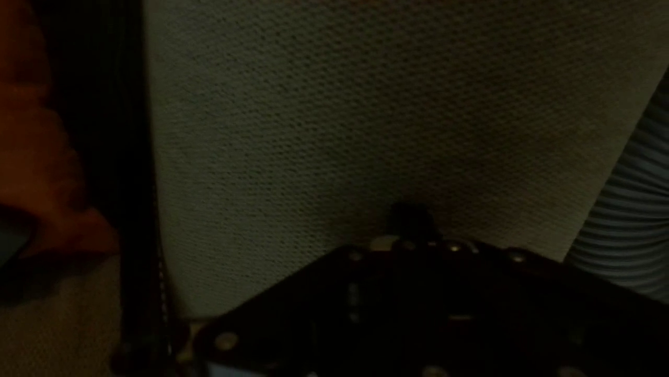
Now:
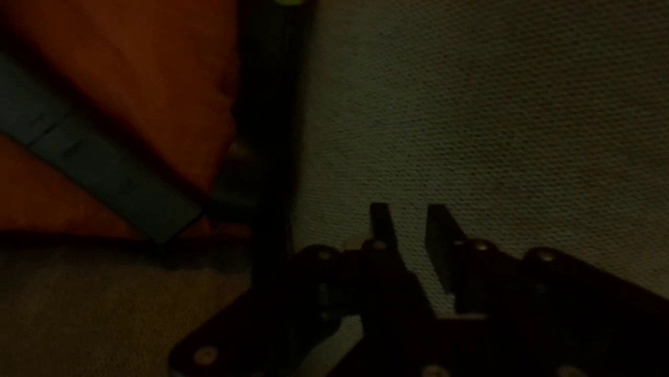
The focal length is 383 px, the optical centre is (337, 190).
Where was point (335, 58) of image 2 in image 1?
[154, 29]
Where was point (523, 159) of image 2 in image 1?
[368, 153]
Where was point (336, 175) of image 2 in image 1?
[182, 176]
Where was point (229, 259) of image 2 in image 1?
[97, 274]
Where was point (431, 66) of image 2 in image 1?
[249, 43]
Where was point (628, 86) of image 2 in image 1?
[469, 57]
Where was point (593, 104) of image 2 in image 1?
[434, 83]
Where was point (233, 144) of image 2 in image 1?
[57, 146]
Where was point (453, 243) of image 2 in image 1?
on the gripper
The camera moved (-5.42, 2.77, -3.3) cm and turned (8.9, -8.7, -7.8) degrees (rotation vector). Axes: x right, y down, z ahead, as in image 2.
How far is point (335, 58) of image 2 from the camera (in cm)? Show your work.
Match in image 1: (154, 29)
Lens distortion: small
Corrected for the turn = (154, 29) rotated by (-8.9, 8.7, 7.8) degrees = (245, 85)
Shift in x = 245 - 335 = -90 px
Pixels from centre = 245 - 337 = -92 px
Depth = (focal length * move right - pixels from centre * move ahead) / shift = (383 * (-5.42) - (-92) * (-3.3)) / (-90) = (-2075.86 - 303.6) / (-90) = -2379.46 / (-90) = 26.4 cm
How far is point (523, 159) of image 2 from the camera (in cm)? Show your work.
Match in image 1: (368, 153)
Lens distortion: small
Corrected for the turn = (368, 153) rotated by (-8.9, 8.7, 7.8) degrees = (428, 221)
Shift in x = 428 - 523 = -95 px
Pixels from centre = 428 - 337 = 91 px
Depth = (focal length * move right - pixels from centre * move ahead) / shift = (383 * (-5.42) - 91 * (-3.3)) / (-95) = (-2075.86 - (-300.3)) / (-95) = -1775.56 / (-95) = 18.7 cm
